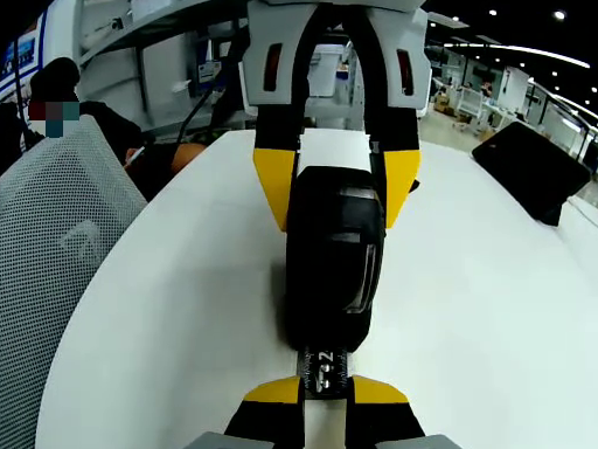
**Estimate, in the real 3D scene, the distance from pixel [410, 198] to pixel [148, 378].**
30.9 cm.

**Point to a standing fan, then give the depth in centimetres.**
Can't see any standing fan.

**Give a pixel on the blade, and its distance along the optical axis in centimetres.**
[324, 370], 11.2 cm

